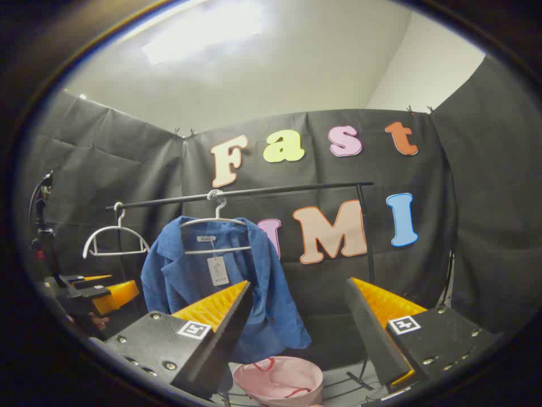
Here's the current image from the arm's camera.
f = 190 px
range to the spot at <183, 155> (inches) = 44.4
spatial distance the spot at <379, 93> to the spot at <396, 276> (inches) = 71.3
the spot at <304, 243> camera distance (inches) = 32.2
